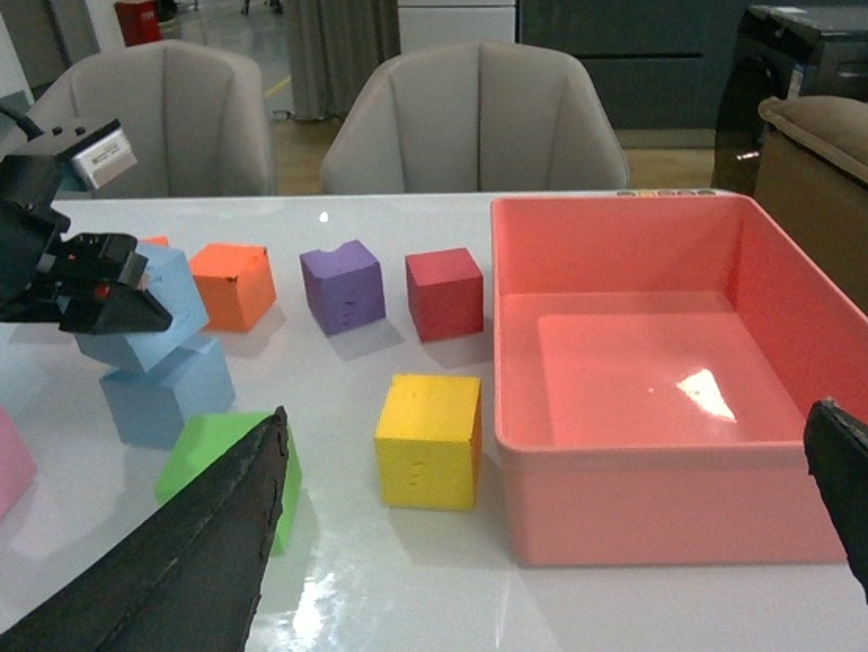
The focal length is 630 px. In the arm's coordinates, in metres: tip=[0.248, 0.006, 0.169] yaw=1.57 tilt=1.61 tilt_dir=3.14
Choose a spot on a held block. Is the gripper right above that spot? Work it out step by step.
Held block: pixel (178, 289)
Going straight down, the gripper lands: below the picture
Offset right in the picture ≈ -0.211 m
Offset up in the picture ≈ 0.290 m
Picture right, in the arm's axes = (cos(yaw), sin(yaw)) = (cos(1.57), sin(1.57)) = (0.001, 1.000)
Picture up, in the arm's axes = (-sin(yaw), cos(yaw)) = (-1.000, 0.001)
Move = offset right × picture right + offset up × picture up = -0.211 × (0.001, 1.000) + 0.290 × (-1.000, 0.001) = (-0.290, -0.211) m
New position = tip + move = (0.248, 0.006) + (-0.290, -0.211) = (-0.042, -0.205) m
Distance to move = √((-0.290)² + (-0.211)²) = 0.359 m
Lined up (within 0.02 m)? 0.359 ≥ 0.02, so no
